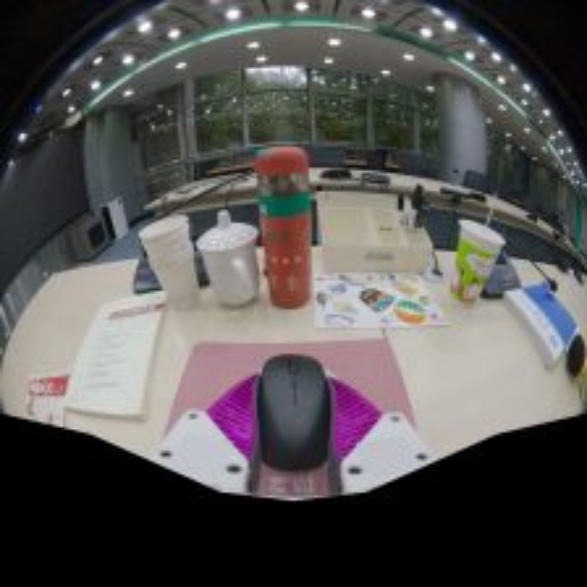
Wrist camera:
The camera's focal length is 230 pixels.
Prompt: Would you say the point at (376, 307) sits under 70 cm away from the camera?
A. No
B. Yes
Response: B

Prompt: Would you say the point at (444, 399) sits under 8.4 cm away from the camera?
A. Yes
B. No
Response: B

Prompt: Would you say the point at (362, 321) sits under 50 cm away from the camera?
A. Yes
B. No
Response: A

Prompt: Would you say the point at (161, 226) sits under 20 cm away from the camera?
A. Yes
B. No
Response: B

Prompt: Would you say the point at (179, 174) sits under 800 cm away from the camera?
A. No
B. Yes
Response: B

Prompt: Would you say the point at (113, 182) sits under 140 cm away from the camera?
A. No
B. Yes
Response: A

